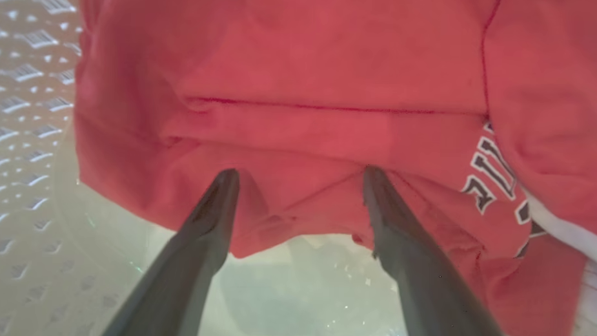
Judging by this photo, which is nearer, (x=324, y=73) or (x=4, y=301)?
(x=324, y=73)

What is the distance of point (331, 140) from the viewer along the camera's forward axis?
4.35 inches

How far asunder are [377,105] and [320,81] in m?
0.02

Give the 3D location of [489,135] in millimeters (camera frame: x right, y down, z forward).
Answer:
(71, -12, 114)

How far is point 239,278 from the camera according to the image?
169 millimetres

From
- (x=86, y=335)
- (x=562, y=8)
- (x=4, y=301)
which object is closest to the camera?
(x=562, y=8)

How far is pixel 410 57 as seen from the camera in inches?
4.10

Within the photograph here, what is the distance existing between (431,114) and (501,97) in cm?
2.5

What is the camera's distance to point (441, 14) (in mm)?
100

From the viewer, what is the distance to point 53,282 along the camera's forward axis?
0.14m

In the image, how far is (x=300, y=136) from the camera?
111 mm

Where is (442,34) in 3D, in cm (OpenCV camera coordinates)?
(4.9, -4.6, 10.3)

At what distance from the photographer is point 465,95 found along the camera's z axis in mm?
110

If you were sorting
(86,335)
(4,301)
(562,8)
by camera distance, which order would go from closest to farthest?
(562,8) < (4,301) < (86,335)

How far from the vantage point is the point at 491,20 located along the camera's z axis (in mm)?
104

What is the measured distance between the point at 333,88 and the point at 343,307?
0.396 ft

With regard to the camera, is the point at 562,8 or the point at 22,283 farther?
the point at 22,283

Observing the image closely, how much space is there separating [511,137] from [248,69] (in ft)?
0.32

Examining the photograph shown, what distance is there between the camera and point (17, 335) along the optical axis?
0.433ft

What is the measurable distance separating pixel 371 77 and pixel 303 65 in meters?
0.02

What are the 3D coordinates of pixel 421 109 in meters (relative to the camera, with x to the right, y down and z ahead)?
(0.044, -0.021, 0.111)

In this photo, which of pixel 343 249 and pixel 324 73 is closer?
pixel 324 73

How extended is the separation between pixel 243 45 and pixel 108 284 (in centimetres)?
13.7
